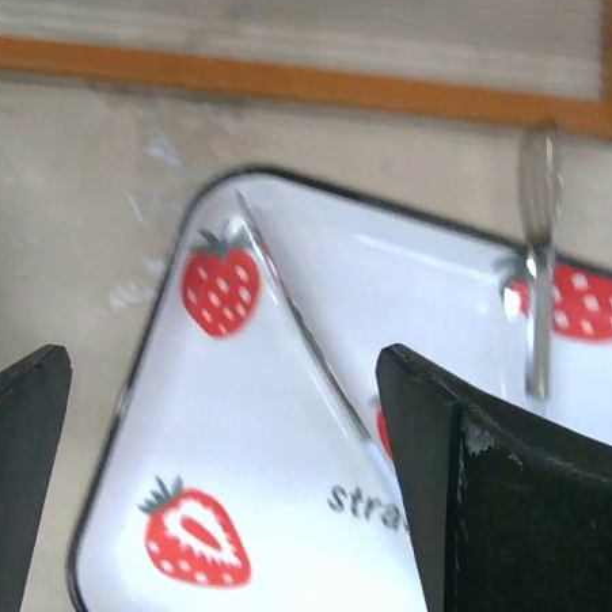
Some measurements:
[request] Would a sideways shift to the camera's right take the gripper away from or toward the thin metal utensil at (372, 445)?
[reply] toward
[request] Gripper's leading side when heading for the thin metal utensil at (372, 445), camera view: right or left?
[reply] right
